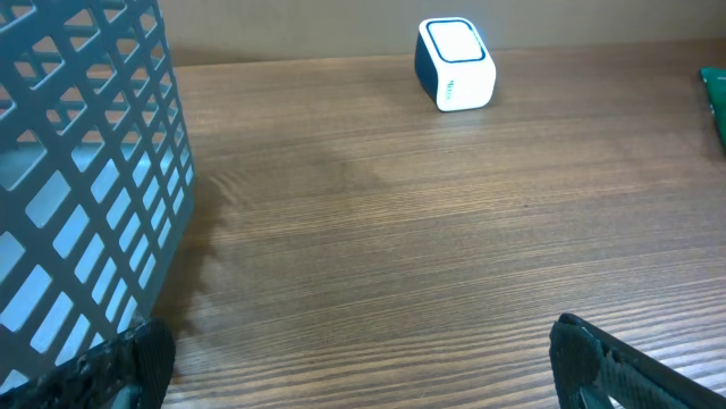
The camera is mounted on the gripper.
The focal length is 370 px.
(1) Looking down from my wrist, is the large grey plastic basket @ (96, 174) off to my left?
Solution: yes
